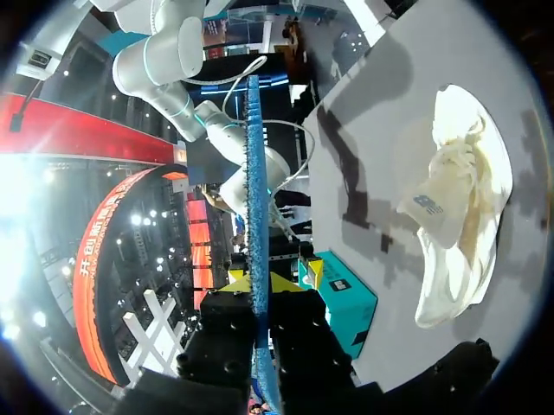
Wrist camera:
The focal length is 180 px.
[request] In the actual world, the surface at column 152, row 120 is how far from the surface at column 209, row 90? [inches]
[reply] My estimate is 194.8 inches.
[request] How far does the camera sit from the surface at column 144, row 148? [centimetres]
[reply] Roughly 421.3 centimetres.
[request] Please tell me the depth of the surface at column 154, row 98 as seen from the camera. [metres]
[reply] Maybe 0.318 metres.
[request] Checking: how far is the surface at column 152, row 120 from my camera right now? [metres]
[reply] About 5.110 metres from the camera.
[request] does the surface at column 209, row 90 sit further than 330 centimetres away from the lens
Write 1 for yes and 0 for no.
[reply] 0
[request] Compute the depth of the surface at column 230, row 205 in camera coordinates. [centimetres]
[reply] It's 43.6 centimetres away.
